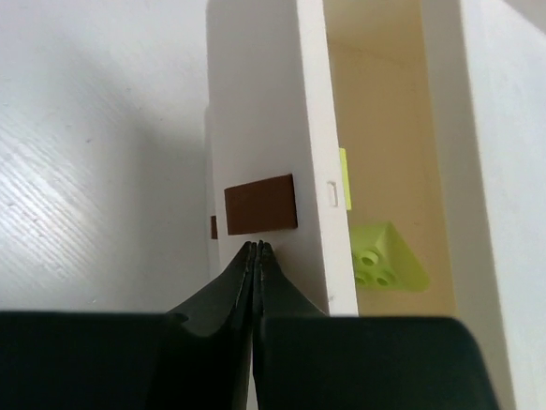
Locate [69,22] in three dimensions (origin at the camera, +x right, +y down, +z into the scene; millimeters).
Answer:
(-166, -149, 297)

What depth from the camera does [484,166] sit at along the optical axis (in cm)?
15.4

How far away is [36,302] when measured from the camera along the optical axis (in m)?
0.26

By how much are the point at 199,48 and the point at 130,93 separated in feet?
0.30

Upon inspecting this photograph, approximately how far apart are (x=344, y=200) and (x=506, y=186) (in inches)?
3.60

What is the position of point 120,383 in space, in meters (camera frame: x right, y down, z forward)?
(-0.013, 0.015, 0.030)

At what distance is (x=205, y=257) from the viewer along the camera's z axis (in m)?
0.34

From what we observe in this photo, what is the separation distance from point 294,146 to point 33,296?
0.23 m

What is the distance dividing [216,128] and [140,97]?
0.18 m

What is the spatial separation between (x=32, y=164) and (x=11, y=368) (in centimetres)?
28.8

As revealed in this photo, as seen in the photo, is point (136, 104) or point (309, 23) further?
point (136, 104)

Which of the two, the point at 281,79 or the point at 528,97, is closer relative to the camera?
the point at 281,79

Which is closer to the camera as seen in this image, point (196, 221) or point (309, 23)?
point (309, 23)

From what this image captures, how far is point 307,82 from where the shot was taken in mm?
132

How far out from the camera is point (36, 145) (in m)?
0.27

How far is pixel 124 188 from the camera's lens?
30.6 cm

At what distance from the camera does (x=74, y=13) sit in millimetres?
300

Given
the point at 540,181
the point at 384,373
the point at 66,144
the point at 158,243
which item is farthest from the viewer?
the point at 158,243

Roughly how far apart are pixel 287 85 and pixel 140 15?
266 mm

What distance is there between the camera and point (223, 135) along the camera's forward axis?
0.577 feet

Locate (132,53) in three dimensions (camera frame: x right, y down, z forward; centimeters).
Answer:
(-12.5, -13.4, 32.5)

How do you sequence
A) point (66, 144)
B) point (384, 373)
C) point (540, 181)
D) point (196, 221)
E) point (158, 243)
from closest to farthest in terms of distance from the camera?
point (384, 373)
point (540, 181)
point (66, 144)
point (158, 243)
point (196, 221)

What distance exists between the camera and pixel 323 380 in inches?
1.19
